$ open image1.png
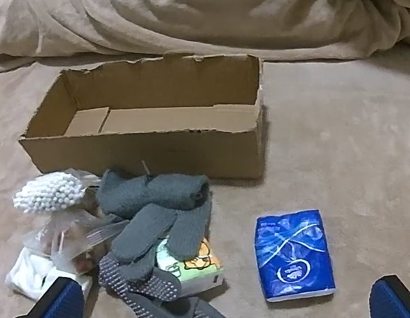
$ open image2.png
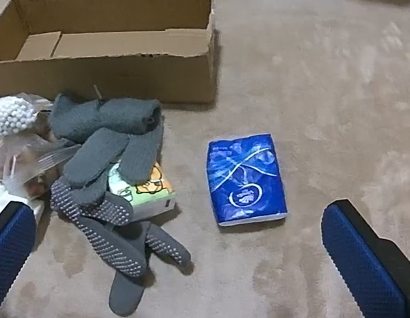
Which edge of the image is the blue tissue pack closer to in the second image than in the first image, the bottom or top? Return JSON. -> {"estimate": "top"}
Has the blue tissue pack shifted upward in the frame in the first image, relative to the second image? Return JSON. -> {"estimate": "no"}
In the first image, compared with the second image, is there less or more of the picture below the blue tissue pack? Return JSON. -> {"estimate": "less"}
